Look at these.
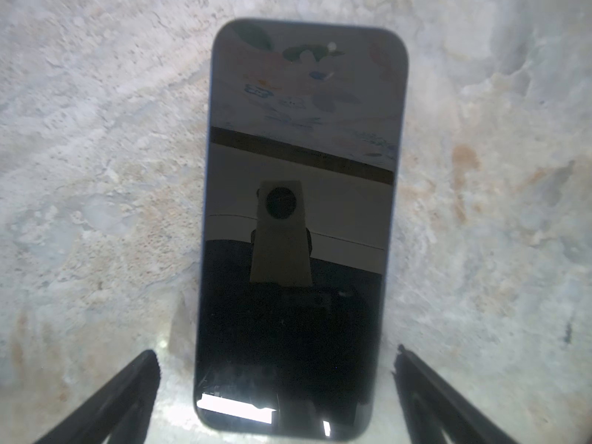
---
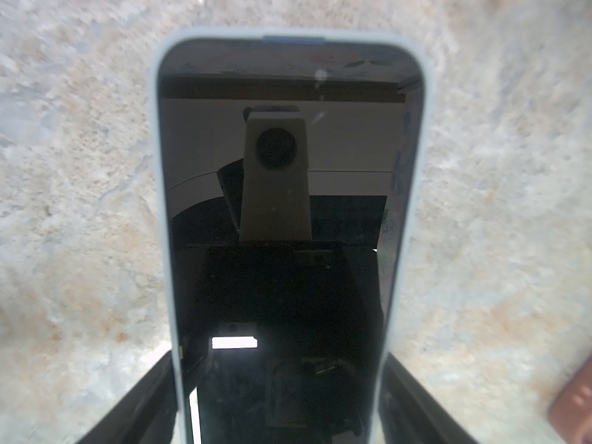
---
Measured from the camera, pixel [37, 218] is 8.1cm away.
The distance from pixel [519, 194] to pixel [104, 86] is 13.7cm.
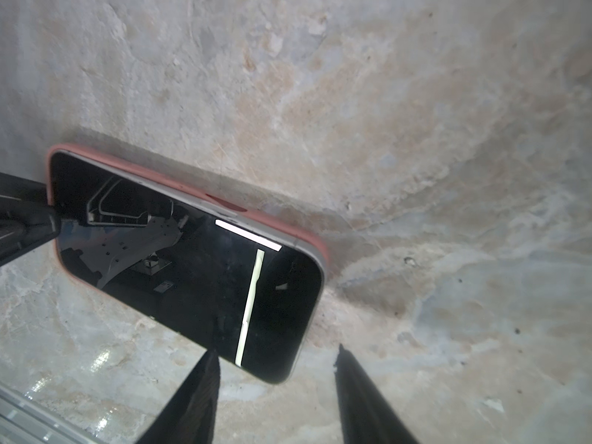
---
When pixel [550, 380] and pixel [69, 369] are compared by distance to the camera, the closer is pixel [550, 380].
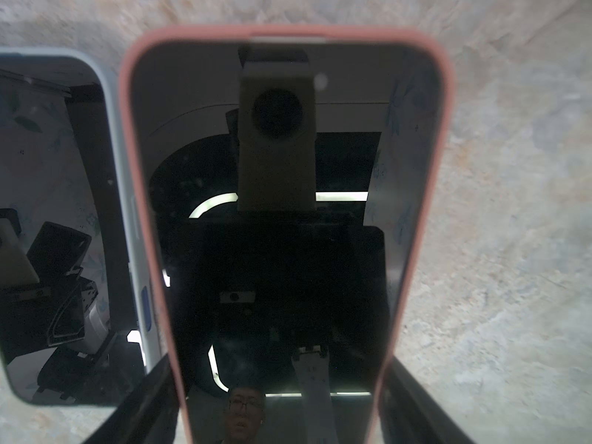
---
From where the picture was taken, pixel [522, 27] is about 10.2cm away.
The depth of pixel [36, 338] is 10.6cm.
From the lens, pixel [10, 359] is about 10.8cm away.
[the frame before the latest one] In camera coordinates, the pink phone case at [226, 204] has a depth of 11.3cm.
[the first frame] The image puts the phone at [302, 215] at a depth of 9.4cm.
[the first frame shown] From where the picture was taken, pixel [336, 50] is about 9.1cm away.
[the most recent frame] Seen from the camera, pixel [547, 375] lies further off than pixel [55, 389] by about 3.1cm.
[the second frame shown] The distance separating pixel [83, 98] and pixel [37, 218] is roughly 4.3cm.
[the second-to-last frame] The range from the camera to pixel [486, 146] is 9.3cm.
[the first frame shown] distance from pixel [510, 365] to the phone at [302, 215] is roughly 10.7cm
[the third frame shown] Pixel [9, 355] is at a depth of 19.4cm.
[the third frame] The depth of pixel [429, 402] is 12.6cm.
